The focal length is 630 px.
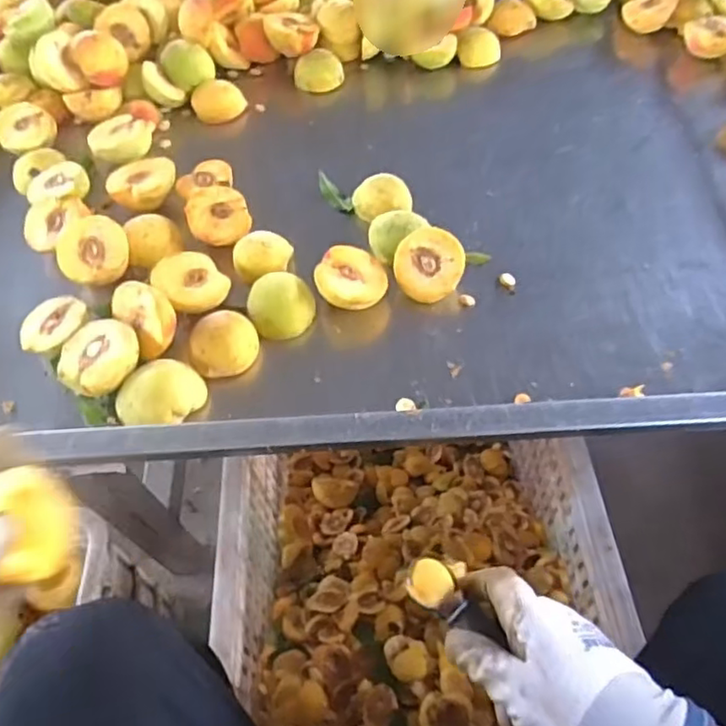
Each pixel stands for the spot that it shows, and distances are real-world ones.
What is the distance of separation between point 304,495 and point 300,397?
0.351 meters

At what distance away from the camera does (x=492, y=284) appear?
570 millimetres

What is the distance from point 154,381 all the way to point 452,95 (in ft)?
1.813

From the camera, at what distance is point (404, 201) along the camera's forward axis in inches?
24.09

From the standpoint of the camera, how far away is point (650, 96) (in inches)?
28.14

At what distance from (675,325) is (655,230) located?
0.120 m

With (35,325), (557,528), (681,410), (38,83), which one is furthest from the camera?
(38,83)

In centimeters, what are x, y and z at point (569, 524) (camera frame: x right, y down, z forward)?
(20.9, 16.4, 63.5)

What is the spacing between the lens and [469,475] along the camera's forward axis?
0.826 m

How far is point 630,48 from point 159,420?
759mm

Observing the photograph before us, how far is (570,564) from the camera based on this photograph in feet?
2.087

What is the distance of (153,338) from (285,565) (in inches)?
13.67

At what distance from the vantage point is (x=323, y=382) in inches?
20.63

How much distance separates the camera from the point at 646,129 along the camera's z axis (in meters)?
0.681

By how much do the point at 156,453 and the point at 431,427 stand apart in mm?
195

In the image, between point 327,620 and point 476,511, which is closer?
point 327,620

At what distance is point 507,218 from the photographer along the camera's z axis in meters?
0.613

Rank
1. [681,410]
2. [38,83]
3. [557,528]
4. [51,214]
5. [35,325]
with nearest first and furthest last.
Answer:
1. [681,410]
2. [35,325]
3. [51,214]
4. [557,528]
5. [38,83]

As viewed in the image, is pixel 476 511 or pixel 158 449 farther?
pixel 476 511

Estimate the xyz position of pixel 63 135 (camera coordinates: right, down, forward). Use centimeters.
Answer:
(-34.8, -26.5, 74.2)

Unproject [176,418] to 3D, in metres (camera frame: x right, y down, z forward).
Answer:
(-0.145, 0.043, 0.496)

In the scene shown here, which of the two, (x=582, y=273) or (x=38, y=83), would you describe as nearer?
(x=582, y=273)

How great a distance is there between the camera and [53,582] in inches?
24.20
